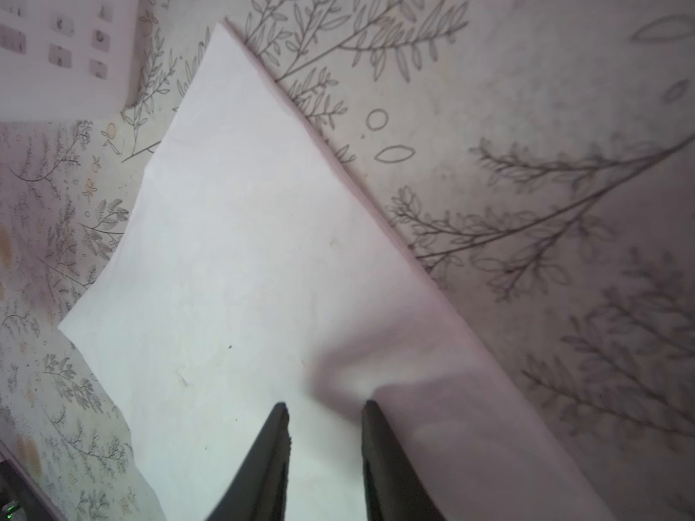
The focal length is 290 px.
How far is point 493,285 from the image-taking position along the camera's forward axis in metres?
0.078

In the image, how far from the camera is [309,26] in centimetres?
9.2

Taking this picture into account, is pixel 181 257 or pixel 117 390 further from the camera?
pixel 117 390

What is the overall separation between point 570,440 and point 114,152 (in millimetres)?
220

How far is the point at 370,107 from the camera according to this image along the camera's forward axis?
0.284 feet

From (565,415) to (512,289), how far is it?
30 millimetres

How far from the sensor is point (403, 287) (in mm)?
87

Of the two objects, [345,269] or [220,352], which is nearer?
[345,269]

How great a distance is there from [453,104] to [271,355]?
9.7 centimetres

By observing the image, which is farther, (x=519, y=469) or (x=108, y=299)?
(x=108, y=299)

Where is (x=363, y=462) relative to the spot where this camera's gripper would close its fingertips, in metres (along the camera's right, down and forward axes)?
(0.013, 0.013, 0.001)

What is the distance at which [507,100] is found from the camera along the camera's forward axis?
72 millimetres

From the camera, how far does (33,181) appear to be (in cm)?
20.8

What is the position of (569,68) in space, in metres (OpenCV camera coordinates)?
(0.048, -0.039, 0.067)

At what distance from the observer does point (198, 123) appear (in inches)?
4.60

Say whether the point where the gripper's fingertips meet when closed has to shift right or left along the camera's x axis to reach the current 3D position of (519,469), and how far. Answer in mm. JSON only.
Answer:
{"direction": "right", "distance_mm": 52}

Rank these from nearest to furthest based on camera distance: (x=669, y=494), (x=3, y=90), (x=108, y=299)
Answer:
(x=669, y=494), (x=3, y=90), (x=108, y=299)

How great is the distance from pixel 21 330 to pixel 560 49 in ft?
1.383

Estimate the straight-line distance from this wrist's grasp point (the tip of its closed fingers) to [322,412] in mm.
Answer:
9

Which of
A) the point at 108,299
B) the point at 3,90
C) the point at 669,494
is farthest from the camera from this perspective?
the point at 108,299

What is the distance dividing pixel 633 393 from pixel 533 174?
0.163 feet

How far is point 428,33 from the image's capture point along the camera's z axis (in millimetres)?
78

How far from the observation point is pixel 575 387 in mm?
73

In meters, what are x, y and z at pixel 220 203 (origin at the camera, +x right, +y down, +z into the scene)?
(-0.051, -0.021, 0.112)

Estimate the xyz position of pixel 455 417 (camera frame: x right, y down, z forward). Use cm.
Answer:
(3.0, 4.1, 8.5)

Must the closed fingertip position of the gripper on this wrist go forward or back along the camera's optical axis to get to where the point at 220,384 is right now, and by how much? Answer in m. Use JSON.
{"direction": "forward", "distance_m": 0.028}

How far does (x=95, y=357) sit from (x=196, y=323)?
0.125 m
